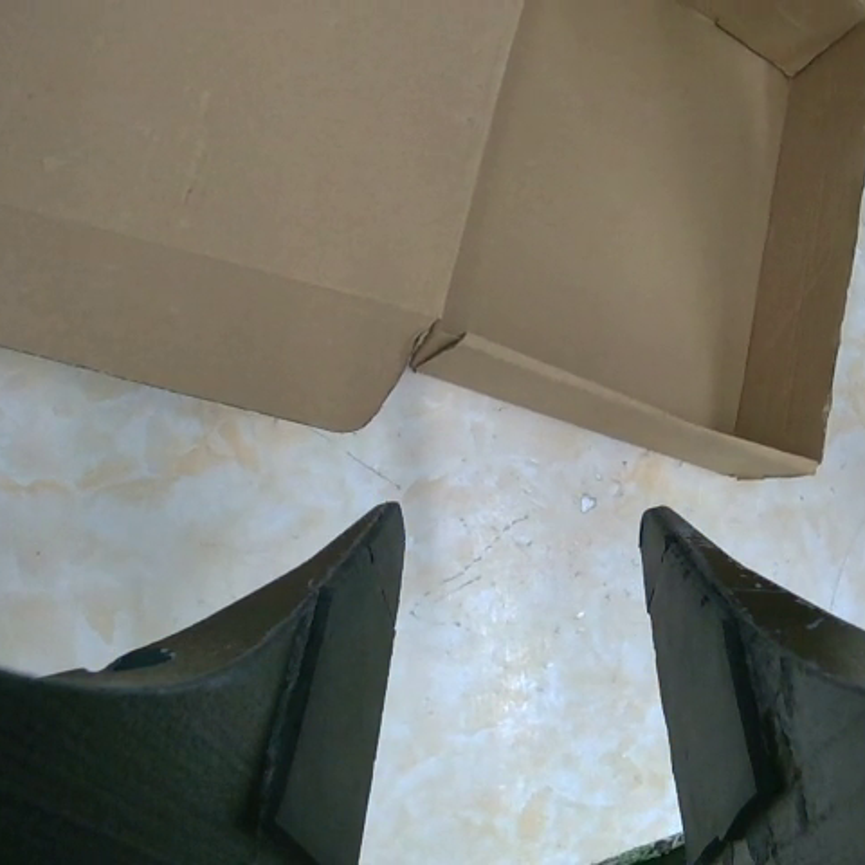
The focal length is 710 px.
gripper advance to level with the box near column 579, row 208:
23.5 cm
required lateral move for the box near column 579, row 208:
right
